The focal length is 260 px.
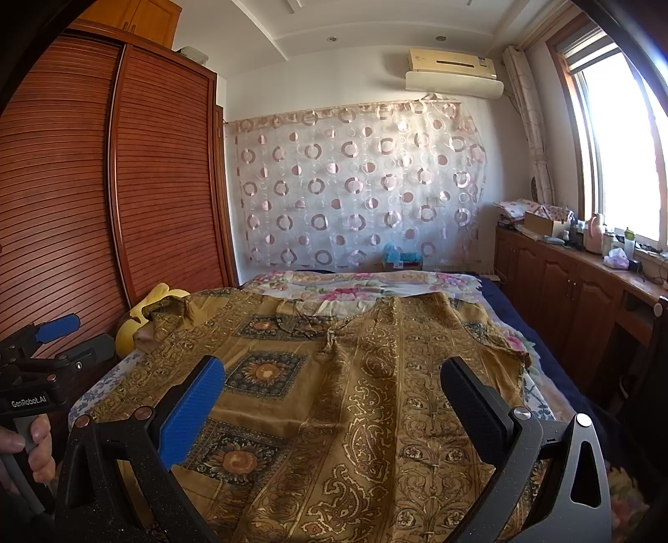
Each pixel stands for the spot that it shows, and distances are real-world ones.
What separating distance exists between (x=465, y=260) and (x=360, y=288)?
1184 mm

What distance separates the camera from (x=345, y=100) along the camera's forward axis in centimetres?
174.2

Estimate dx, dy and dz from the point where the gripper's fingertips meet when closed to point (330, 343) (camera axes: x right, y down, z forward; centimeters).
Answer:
(-0.6, 4.9, 26.3)

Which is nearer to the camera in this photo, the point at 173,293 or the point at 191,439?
the point at 191,439

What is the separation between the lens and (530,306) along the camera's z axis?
135.5 cm

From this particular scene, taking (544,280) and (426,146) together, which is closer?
(544,280)

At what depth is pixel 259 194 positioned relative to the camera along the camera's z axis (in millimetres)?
2121

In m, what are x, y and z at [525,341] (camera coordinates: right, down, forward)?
(0.695, 0.195, 0.739)

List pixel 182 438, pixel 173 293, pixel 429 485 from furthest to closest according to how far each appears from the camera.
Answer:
pixel 173 293, pixel 429 485, pixel 182 438

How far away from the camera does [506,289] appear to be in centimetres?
172.4

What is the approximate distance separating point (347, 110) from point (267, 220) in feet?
3.868

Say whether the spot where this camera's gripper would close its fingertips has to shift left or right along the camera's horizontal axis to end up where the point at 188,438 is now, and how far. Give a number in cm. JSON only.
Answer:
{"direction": "left", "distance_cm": 5.1}

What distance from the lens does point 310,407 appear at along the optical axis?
10.70 inches

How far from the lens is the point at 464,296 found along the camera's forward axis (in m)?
1.159

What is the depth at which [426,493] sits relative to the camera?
15.2cm

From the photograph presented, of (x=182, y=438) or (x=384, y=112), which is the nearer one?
(x=182, y=438)

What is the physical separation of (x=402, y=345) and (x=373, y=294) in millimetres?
888

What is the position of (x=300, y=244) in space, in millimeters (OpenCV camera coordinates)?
(-285, -366, 2211)

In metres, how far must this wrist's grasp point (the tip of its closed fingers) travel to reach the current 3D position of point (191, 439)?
0.081

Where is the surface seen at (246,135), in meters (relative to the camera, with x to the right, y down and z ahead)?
(-0.789, -1.372, 1.957)

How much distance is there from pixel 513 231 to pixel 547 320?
780 millimetres

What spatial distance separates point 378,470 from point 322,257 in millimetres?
2074

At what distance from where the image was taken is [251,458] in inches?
8.02

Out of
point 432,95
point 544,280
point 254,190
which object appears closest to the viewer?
point 544,280

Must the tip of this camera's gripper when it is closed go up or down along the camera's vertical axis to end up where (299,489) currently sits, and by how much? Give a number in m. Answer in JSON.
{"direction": "down", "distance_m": 0.133}

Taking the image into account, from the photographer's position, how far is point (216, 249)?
1.340 m

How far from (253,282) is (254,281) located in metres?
0.019
